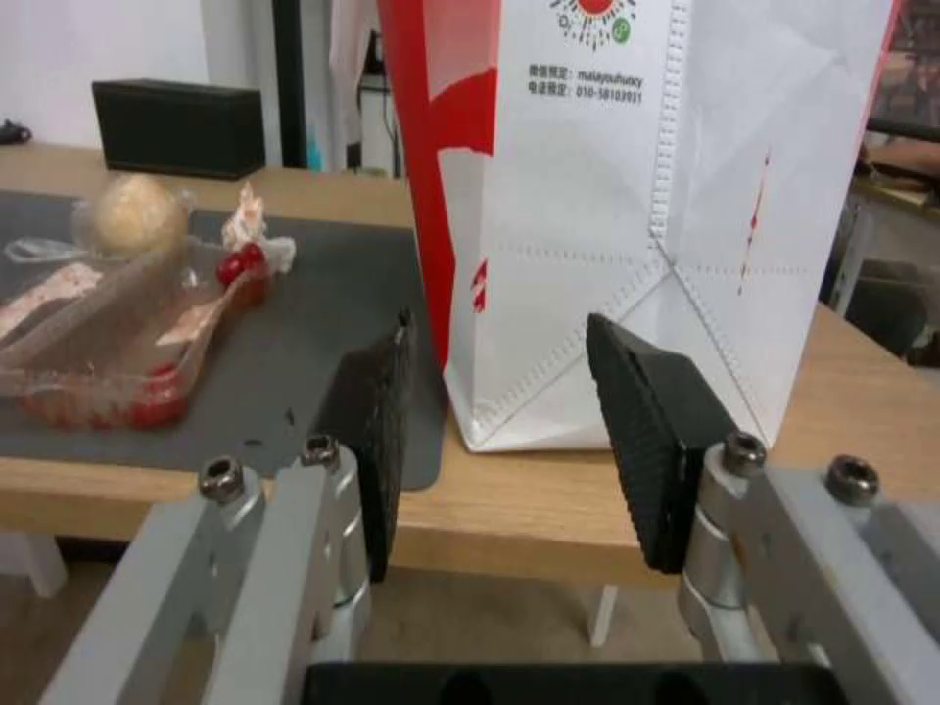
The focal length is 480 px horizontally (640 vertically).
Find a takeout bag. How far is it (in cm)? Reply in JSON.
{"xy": [627, 197], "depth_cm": 25.6}
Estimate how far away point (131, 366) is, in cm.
32.8
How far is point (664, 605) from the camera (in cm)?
120.0
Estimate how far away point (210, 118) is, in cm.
71.0
